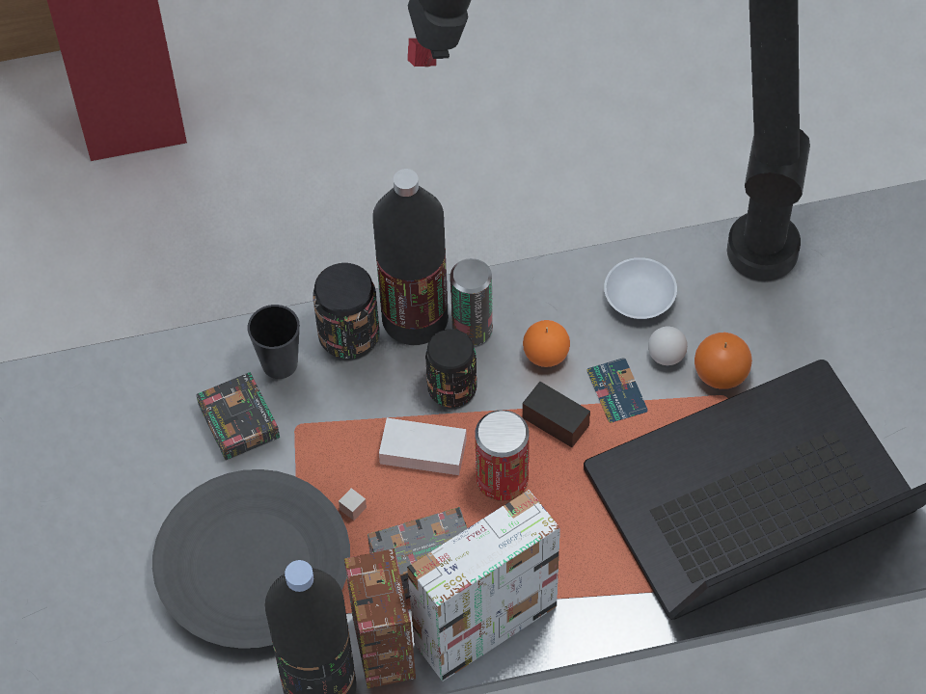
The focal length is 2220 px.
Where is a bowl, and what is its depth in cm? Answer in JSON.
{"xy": [640, 288], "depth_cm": 294.6}
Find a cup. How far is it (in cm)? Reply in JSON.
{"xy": [275, 339], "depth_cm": 289.2}
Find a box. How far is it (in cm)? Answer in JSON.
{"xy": [484, 584], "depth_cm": 251.6}
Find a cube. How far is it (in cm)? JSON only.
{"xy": [352, 504], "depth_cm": 276.2}
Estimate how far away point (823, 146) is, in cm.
412.4
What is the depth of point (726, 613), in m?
2.703
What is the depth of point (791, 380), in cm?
285.7
